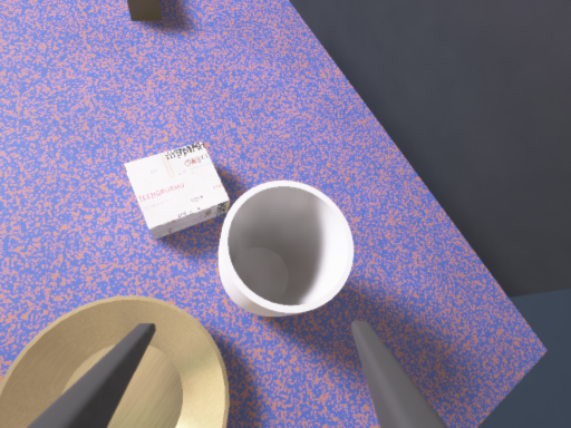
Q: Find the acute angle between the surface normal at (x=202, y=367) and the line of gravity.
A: Around 35 degrees
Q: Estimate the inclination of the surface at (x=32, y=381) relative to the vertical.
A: Around 55 degrees
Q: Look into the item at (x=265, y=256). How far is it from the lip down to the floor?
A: Around 0.113 metres
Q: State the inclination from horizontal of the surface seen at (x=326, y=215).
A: Around 90 degrees
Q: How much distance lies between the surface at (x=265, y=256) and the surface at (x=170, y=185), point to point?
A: Around 0.104 metres
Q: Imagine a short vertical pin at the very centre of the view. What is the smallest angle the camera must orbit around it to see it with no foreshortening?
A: Around 66 degrees
